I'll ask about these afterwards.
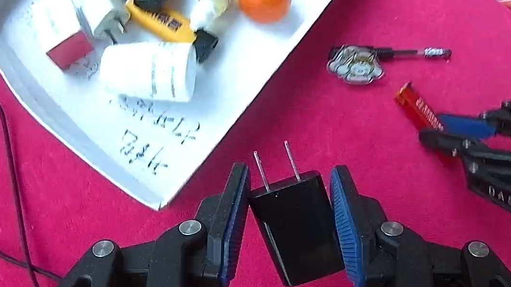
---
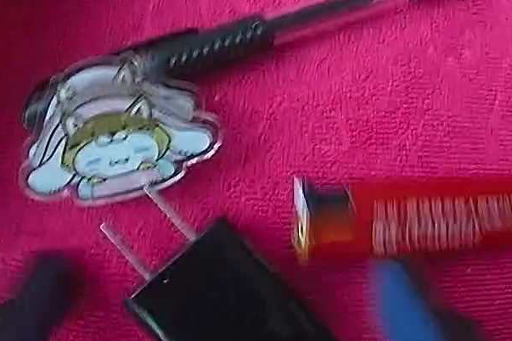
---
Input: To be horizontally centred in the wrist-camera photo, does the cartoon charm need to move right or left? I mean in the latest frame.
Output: right
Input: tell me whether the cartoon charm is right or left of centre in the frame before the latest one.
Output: right
